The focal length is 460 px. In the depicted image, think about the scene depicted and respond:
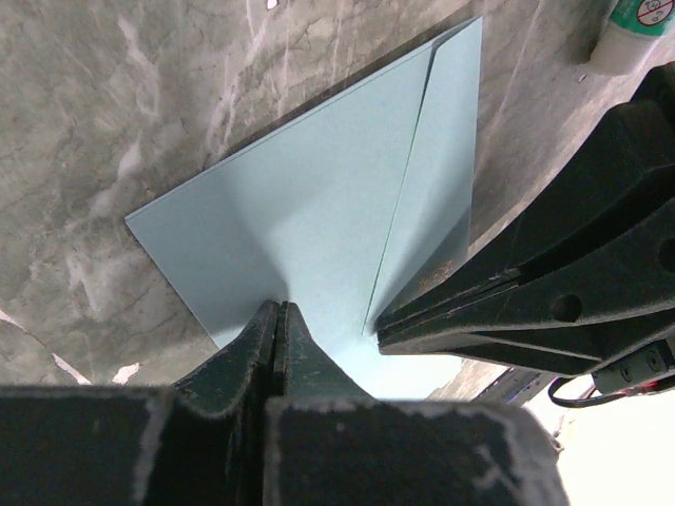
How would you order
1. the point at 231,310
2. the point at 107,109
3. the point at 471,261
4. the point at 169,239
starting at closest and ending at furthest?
the point at 107,109 → the point at 169,239 → the point at 231,310 → the point at 471,261

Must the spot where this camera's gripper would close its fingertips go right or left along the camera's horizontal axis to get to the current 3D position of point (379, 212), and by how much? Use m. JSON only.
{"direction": "right", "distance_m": 0.033}

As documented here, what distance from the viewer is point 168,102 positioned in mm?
93

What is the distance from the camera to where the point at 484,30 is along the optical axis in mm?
141

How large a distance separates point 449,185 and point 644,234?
0.07 meters

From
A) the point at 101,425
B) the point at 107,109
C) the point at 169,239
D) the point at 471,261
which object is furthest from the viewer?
the point at 471,261

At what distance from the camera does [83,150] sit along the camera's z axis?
8.7 centimetres

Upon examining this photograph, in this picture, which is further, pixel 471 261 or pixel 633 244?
pixel 471 261

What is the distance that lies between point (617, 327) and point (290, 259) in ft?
0.35

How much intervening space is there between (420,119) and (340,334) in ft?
0.29

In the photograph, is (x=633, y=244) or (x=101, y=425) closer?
(x=101, y=425)

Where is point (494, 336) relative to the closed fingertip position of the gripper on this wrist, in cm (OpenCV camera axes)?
(7.6, 1.2, 2.2)

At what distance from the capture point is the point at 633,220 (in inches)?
5.14

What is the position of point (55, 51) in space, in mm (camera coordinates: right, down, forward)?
(-50, -36, 76)

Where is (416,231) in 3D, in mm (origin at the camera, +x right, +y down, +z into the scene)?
(29, -8, 177)

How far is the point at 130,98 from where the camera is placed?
0.09m

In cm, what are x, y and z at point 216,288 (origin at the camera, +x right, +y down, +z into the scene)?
(-3.5, 1.0, 13.0)

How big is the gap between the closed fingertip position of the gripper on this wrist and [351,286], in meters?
0.03

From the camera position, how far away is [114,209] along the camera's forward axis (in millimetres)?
98

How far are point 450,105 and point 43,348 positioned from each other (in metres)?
0.14

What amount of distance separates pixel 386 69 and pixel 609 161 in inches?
2.50

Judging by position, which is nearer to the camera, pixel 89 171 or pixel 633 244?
pixel 89 171

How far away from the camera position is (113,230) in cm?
10.1

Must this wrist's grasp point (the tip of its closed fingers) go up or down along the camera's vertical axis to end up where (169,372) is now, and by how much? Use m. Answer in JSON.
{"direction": "down", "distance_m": 0.019}

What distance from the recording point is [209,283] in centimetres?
12.7

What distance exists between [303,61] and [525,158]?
12.8 centimetres

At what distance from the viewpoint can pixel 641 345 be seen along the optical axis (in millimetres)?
145
